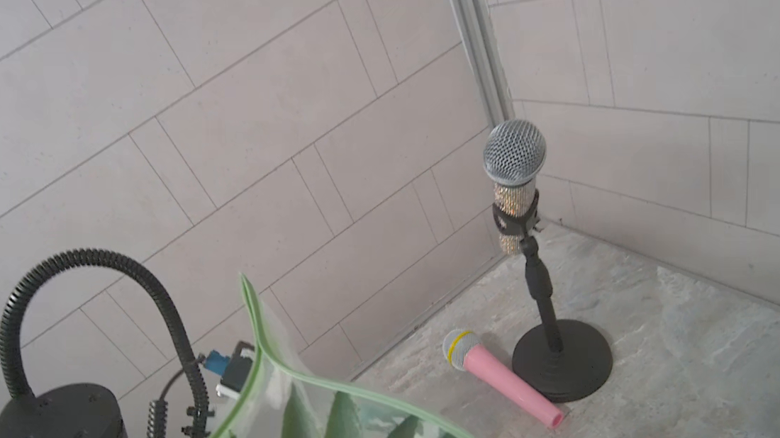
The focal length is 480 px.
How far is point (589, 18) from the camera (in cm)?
53.4
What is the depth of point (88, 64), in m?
0.537
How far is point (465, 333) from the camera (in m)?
0.633
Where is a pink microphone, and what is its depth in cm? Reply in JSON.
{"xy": [466, 352], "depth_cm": 62.6}
